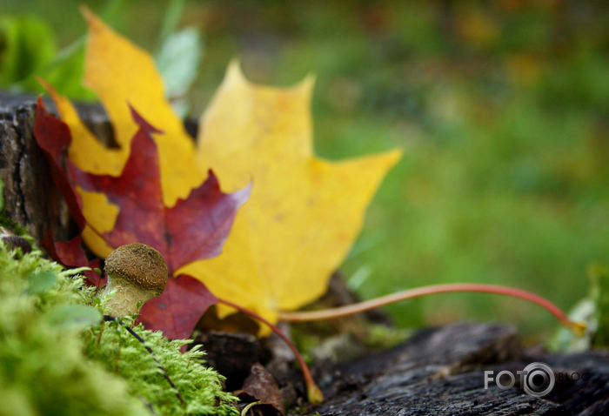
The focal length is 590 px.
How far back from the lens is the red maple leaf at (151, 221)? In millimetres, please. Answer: Approximately 242mm
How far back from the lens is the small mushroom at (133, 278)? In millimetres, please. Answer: Approximately 194mm
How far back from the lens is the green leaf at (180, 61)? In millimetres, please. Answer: Approximately 375mm
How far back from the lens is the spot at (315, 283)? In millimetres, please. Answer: Approximately 292mm
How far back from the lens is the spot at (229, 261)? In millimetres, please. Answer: Approximately 274mm
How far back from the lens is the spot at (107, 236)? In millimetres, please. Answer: Approximately 238mm
